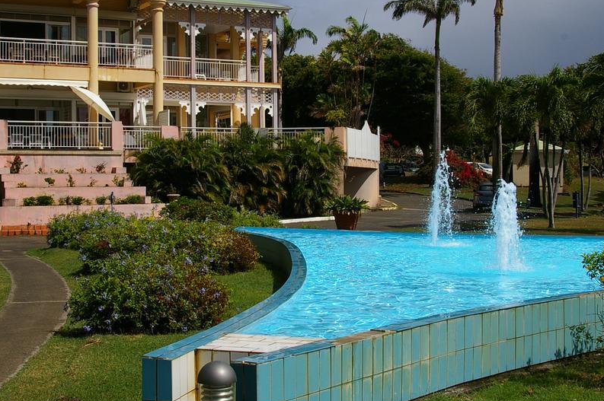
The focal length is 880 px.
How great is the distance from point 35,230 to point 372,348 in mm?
18280

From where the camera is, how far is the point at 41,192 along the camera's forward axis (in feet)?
81.3

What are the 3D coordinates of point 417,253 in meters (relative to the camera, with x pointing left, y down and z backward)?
(-2.50, 1.14, -19.34)

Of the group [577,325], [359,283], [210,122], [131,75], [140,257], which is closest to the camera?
[577,325]

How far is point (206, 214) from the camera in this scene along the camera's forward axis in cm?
2113

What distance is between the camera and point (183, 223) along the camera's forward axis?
54.4 feet

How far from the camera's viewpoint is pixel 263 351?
22.0 feet

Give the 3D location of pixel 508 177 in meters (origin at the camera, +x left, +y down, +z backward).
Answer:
(-12.79, -1.44, -55.11)

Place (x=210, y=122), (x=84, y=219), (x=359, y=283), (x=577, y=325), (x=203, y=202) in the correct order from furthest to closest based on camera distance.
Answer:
(x=210, y=122) → (x=203, y=202) → (x=84, y=219) → (x=359, y=283) → (x=577, y=325)

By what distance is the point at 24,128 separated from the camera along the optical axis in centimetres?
2889

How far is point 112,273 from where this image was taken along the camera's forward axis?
10561 mm

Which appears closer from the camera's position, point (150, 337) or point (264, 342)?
point (264, 342)

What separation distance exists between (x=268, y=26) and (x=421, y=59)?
26.5 m

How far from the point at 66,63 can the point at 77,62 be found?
745 mm

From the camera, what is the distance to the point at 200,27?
38.8 metres

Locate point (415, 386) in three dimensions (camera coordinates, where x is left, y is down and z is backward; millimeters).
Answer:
(-920, 1508, -7271)

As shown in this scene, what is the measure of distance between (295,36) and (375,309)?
179ft

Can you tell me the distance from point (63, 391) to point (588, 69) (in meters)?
34.1

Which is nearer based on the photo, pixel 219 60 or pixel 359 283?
pixel 359 283

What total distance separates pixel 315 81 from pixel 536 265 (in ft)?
152

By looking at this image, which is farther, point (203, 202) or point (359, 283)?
point (203, 202)

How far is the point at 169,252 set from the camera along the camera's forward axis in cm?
1380

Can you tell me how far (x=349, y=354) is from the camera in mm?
6558
